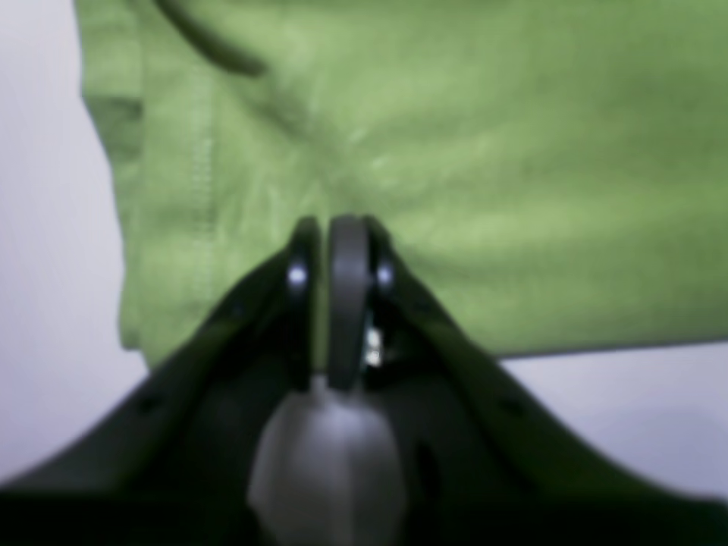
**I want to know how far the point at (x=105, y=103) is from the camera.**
112 mm.

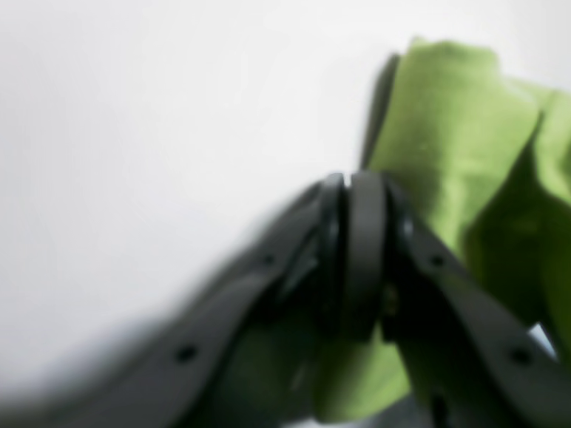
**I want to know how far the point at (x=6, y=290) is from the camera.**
81 mm.

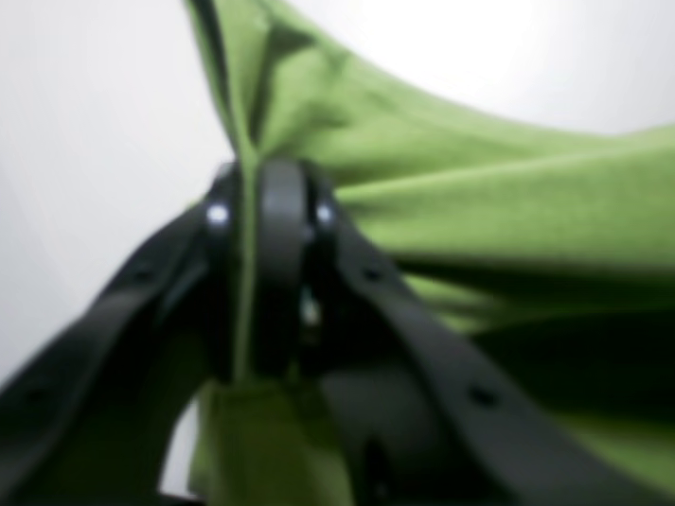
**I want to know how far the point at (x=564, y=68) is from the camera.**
164 mm.

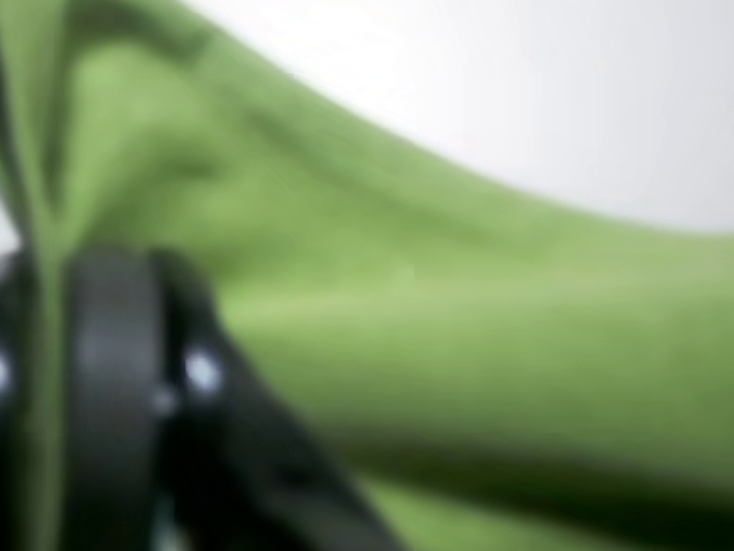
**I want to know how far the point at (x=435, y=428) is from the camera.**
141 mm.

